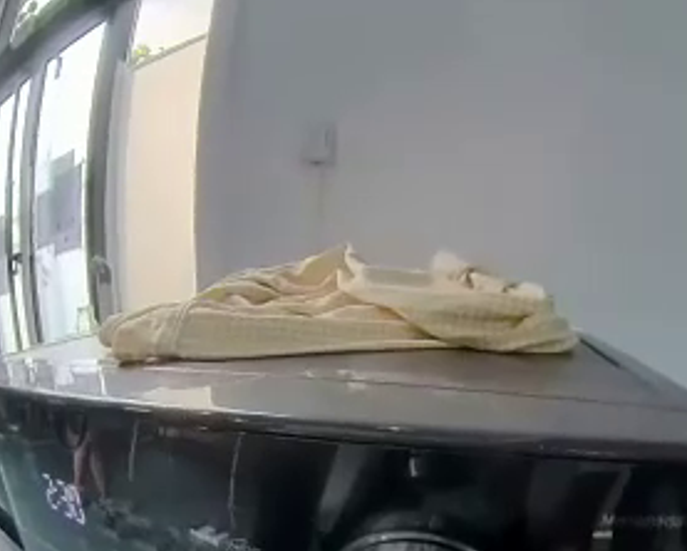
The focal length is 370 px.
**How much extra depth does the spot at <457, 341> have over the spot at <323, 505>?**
5.3in.

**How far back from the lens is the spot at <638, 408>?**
3.5in.

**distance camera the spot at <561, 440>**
2.9in.

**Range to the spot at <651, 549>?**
2.6in.

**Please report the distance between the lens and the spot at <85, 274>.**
66.8in.

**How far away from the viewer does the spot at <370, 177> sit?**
34.9in.

